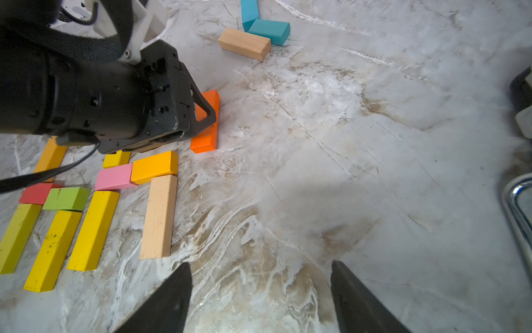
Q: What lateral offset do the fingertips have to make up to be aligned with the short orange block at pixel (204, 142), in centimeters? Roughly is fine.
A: left 8
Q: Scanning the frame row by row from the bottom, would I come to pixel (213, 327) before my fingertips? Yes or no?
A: Yes
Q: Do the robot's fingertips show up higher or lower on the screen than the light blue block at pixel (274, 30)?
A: Lower
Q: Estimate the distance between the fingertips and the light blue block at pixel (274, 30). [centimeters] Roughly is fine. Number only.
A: 30
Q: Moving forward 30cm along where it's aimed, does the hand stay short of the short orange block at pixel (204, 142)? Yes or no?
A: No
